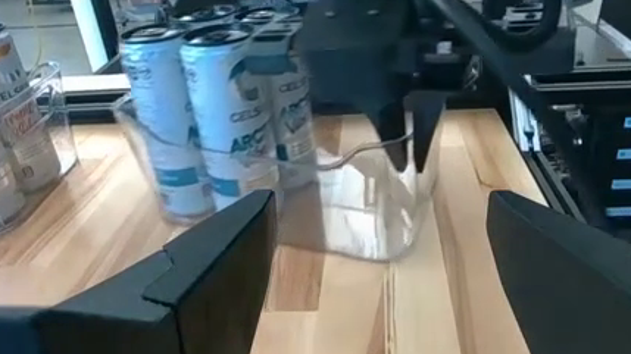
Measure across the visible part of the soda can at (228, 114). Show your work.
True size: about 4.6 cm
Opposite edges: (198, 121), (268, 106)
Apparent size = sqrt((268 - 198)^2 + (121 - 106)^2) = 72 px
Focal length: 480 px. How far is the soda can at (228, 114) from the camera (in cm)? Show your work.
Depth = focal length * true size / apparent size = 480 * 4.6 / 72 = 30.7 cm
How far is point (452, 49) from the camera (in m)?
0.238
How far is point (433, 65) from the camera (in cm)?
24.3
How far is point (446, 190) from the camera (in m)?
0.421
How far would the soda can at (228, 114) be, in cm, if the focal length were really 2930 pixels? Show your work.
Depth = focal length * true size / apparent size = 2930 * 4.6 / 72 = 187.2 cm
